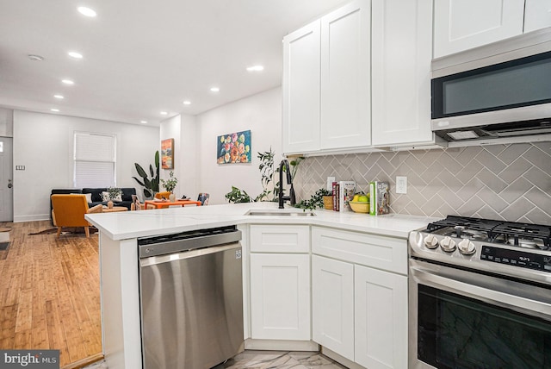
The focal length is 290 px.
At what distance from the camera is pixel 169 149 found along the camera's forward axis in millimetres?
7008

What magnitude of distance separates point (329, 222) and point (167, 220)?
1008 mm

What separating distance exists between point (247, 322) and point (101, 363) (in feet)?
3.16

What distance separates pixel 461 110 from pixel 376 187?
0.79 meters

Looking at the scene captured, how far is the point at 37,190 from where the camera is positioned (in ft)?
23.8

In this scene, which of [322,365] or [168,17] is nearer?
[322,365]

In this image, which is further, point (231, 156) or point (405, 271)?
point (231, 156)

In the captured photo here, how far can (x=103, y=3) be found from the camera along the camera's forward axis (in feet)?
8.11

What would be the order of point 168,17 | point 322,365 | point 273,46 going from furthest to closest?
point 273,46 > point 168,17 > point 322,365

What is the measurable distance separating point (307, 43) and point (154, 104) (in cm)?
452

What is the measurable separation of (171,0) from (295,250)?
2.22 m

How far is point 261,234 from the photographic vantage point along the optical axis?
1957mm

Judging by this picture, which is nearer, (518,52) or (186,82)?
(518,52)

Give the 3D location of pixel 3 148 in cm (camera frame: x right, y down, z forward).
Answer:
(-654, -86, 705)

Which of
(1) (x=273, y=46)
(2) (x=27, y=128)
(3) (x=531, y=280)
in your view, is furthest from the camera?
(2) (x=27, y=128)

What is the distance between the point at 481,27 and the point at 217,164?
5.15 meters

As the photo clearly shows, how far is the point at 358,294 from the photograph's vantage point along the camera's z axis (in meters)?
1.69

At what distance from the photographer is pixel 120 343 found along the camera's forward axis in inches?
59.5

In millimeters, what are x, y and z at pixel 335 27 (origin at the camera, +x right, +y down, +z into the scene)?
(439, -1153, 2154)

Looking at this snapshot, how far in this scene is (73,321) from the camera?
7.89 ft

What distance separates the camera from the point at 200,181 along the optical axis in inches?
265

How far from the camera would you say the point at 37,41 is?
3.19 metres

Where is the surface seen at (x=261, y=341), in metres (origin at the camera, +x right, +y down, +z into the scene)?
(-0.10, 1.09, 2.04)
